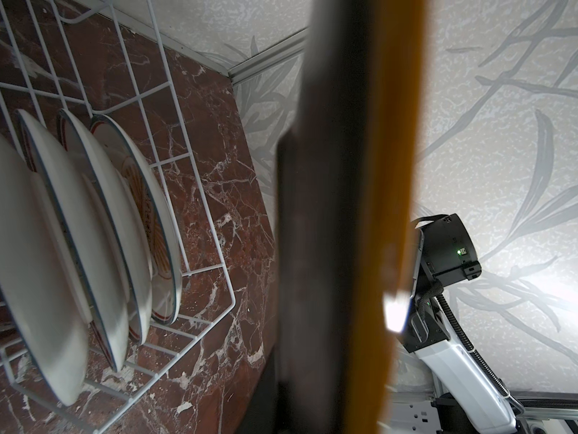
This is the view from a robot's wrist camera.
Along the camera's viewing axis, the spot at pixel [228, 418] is four hundred forty-six millimetres out.
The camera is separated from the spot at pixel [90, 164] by one hundred sixty-three millimetres.
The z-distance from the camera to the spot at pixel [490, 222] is five hundred eighty-four millimetres.
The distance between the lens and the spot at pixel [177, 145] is four hundred sixty-four millimetres.
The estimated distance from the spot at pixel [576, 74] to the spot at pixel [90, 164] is eight hundred forty-three millimetres.
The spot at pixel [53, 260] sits one hundred thirty-one millimetres from the camera.
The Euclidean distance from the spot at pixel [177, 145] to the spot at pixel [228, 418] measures four hundred seventy-two millimetres.
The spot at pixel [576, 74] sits four hundred seventy-seven millimetres from the camera.
